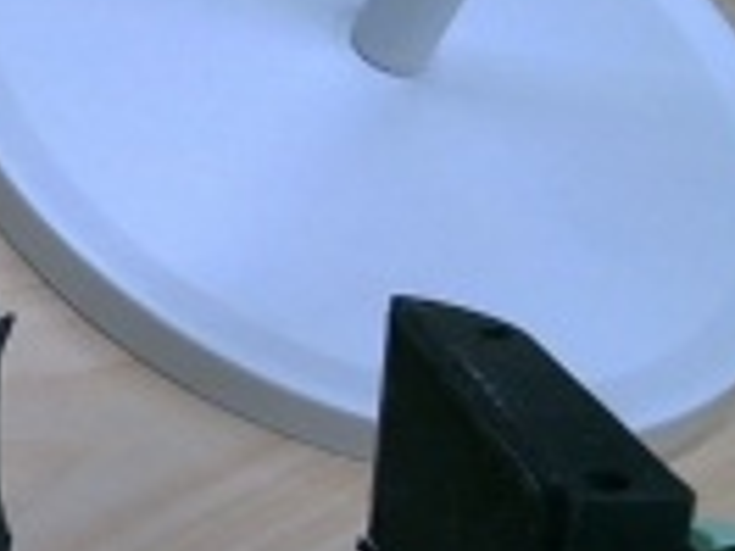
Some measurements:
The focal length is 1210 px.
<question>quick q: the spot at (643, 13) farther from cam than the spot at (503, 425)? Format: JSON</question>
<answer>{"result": true}</answer>
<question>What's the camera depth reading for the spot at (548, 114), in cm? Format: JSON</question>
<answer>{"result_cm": 30}</answer>
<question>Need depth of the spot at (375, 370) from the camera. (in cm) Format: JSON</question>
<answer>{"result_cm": 23}</answer>
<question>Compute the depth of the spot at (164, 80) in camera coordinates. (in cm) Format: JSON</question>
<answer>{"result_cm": 25}</answer>
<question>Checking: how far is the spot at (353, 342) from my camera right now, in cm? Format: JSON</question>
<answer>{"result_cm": 23}</answer>
